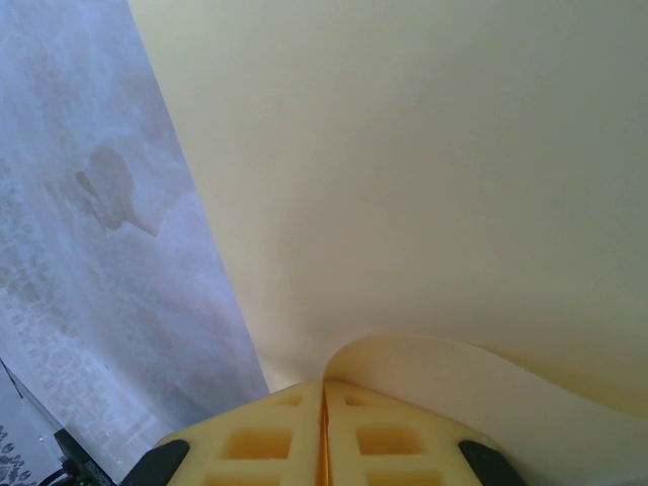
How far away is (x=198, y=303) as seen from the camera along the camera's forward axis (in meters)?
0.114

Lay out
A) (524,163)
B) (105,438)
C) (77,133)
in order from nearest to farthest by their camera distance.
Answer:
(524,163), (77,133), (105,438)

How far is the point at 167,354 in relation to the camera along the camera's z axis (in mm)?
145

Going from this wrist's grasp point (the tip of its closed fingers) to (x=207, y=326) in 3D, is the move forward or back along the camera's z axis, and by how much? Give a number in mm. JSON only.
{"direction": "forward", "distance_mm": 23}

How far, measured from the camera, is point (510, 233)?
0.053 meters

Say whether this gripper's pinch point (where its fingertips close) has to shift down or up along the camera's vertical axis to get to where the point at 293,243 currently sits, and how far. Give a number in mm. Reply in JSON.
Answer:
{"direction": "up", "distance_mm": 36}

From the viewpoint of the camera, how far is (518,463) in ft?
0.218

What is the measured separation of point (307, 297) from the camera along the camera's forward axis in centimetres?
8.4

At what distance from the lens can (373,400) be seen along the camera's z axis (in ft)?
0.255

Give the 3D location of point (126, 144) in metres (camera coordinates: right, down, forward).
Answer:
(-0.053, -0.027, 0.105)

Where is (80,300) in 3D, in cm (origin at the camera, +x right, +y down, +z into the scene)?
(-11.5, 2.5, 18.6)

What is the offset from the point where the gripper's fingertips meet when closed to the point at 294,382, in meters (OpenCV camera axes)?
(-0.008, -0.002, 0.006)

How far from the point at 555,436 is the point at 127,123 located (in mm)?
113

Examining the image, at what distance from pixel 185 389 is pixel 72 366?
0.156m

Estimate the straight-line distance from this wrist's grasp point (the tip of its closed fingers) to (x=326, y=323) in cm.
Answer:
2.2

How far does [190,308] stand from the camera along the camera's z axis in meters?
0.119

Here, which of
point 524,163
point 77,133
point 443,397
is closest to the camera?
point 524,163

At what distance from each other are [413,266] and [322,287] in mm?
22

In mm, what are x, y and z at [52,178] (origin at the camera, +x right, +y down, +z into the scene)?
(-103, -26, 149)

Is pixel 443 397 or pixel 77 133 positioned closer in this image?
pixel 443 397

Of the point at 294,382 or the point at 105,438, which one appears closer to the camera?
the point at 294,382

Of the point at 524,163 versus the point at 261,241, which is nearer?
the point at 524,163

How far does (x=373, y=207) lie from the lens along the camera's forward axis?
0.213 ft

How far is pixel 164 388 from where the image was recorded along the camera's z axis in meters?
0.161

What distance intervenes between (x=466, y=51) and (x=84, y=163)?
0.122 m

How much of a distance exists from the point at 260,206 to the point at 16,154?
0.470ft

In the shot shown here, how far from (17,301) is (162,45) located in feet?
0.946
